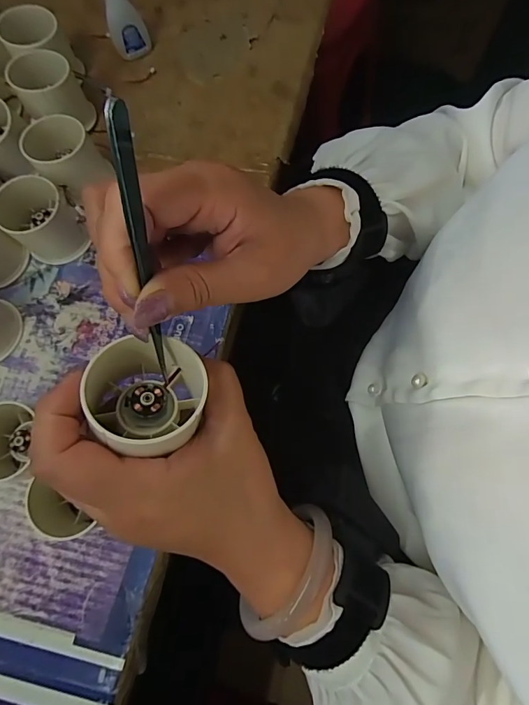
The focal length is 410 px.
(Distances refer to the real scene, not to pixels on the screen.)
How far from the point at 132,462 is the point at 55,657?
210mm

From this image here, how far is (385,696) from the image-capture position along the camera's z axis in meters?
0.22

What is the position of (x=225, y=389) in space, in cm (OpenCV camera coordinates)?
(-1.9, 1.8, 21.1)

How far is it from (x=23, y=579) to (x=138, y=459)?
203mm

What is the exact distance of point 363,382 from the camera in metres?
0.33

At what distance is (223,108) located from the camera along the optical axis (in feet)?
1.27

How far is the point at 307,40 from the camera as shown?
1.295 ft

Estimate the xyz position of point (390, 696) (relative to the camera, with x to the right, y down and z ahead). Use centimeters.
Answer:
(6.6, 17.4, 21.6)

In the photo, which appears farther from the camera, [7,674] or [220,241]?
[7,674]

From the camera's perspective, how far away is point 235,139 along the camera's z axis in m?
0.37

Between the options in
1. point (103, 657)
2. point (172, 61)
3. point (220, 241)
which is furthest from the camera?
point (172, 61)

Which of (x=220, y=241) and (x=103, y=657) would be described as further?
(x=103, y=657)

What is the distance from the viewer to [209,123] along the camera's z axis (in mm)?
383

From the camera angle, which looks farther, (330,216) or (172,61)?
(172,61)

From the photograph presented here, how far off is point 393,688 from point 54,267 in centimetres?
37.7

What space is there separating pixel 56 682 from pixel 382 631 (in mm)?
218

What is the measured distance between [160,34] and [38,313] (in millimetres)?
315

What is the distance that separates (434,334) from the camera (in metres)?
0.23

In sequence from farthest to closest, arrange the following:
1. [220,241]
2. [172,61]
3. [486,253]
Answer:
[172,61] > [486,253] > [220,241]

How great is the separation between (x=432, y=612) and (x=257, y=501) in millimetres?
139

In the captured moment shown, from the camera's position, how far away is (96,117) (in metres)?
0.39

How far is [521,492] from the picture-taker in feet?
0.59

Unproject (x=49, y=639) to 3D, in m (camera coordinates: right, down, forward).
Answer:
(-0.141, 0.189, 0.304)
